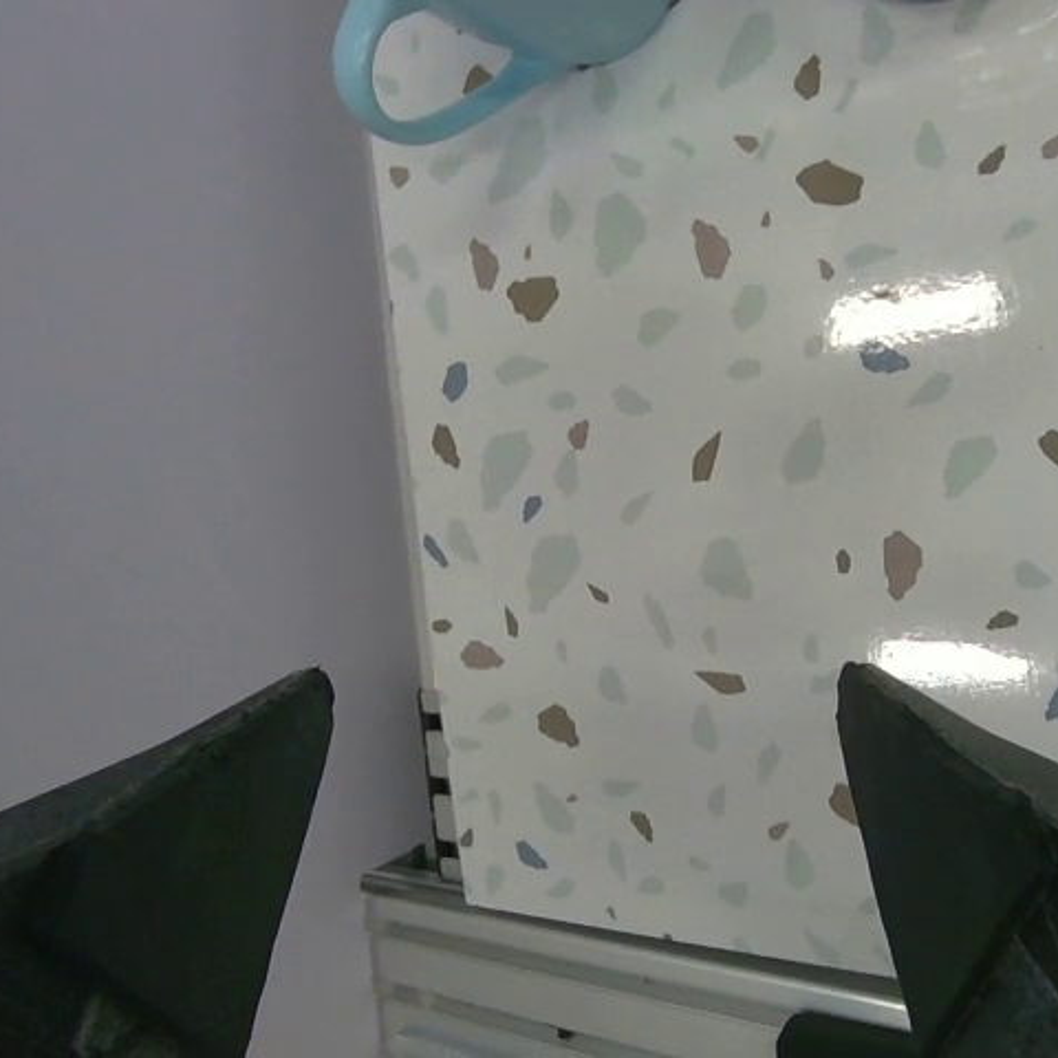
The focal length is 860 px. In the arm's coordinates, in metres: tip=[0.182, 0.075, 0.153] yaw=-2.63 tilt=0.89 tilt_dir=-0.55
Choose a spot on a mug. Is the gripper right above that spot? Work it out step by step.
Mug: at (554, 38)
Spot straight below the gripper: (836, 575)
Error right in the image ≈ -0.080 m
Error up in the image ≈ 0.164 m
Image right, in the arm's axes = (cos(yaw), sin(yaw)) = (cos(-2.63), sin(-2.63)) = (-0.872, -0.490)
Image up, in the arm's axes = (-sin(yaw), cos(yaw)) = (0.490, -0.872)
Move = error right × image right + error up × image up = -0.080 × (-0.872, -0.490) + 0.164 × (0.490, -0.872) = (0.150, -0.104) m
Target = tip + move = (0.182, 0.075) + (0.150, -0.104) = (0.332, -0.029) m
Length of the move = √(0.150² + (-0.104)²) = 0.183 m
Lined up (within 0.02 m)? 0.183 ≥ 0.02, so no
